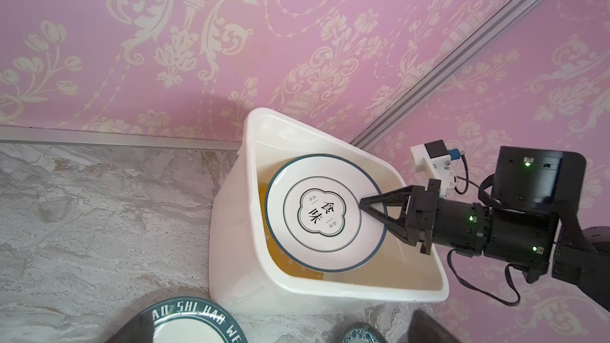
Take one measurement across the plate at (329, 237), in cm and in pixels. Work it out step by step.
Actual size ≈ 17.3 cm
Edges: (314, 154), (333, 271)
Apparent size = √((333 − 314)² + (271 − 154)²) = 119 px
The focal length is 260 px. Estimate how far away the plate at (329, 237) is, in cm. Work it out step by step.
Distance from the camera = focal length × actual size / apparent size = 260 × 17.3 / 119 = 37.8 cm
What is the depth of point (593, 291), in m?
0.237
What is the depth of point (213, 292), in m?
0.357
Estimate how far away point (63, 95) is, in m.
0.350
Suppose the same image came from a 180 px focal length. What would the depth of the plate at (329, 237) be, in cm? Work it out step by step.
Distance from the camera = focal length × actual size / apparent size = 180 × 17.3 / 119 = 26.2 cm
